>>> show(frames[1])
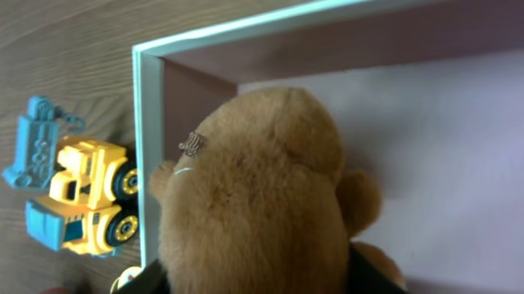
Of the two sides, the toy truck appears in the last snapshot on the left.
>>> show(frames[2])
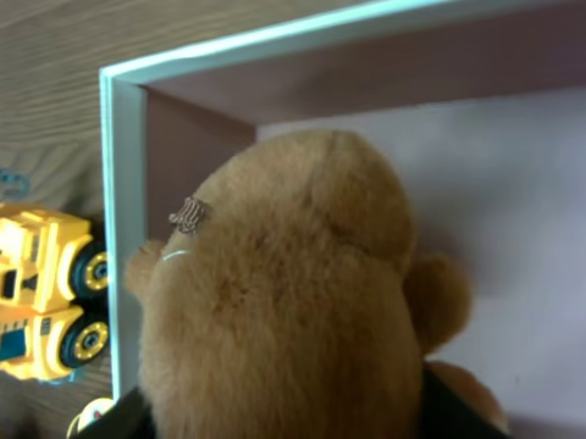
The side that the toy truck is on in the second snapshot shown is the left.
